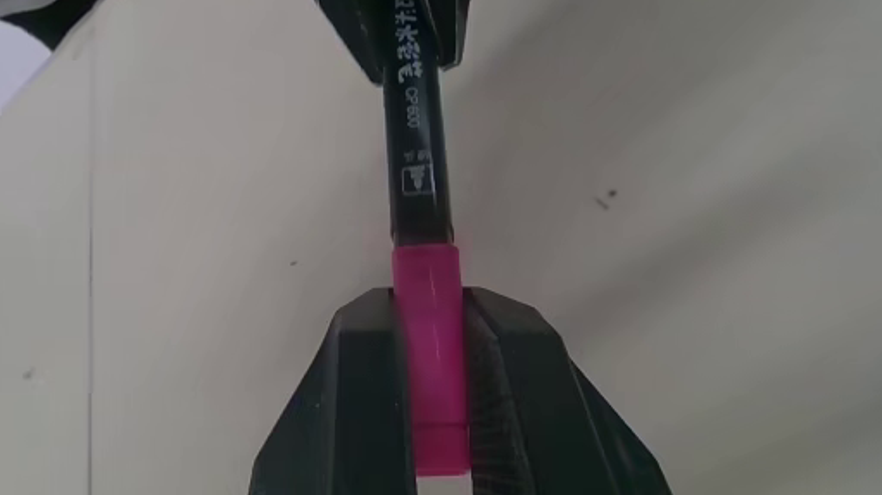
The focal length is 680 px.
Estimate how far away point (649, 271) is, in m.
0.150
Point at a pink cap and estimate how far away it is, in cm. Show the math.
Position in the image: (425, 269)
Edges: (424, 245), (441, 475)
Span in pixels = sqrt((441 - 424)^2 + (475 - 245)^2) = 231 px
Real span ≈ 3.2 cm
Depth = focal length * real span / span in pixels = 680 * 3.2 / 231 = 9.4 cm
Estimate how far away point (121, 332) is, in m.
0.294
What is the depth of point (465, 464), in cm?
8.9
